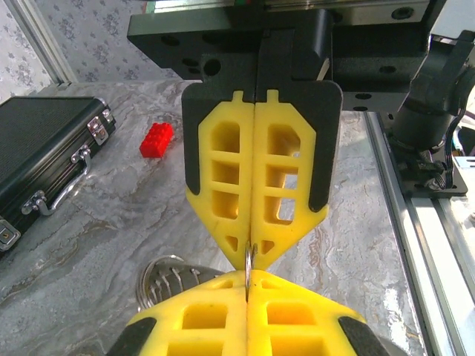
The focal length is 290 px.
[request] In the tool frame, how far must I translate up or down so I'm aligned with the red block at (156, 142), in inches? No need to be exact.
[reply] Move 3 inches down.
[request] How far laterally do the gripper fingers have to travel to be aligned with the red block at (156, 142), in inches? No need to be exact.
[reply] It's 5 inches left.
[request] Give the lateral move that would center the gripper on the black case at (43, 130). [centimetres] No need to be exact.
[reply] I'd say 29 centimetres left.
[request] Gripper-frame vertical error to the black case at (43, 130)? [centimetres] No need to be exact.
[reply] Move the gripper 4 centimetres down.
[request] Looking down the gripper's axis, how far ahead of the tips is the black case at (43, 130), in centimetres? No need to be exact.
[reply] About 33 centimetres along the axis.
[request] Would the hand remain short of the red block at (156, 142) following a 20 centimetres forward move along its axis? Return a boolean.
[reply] true
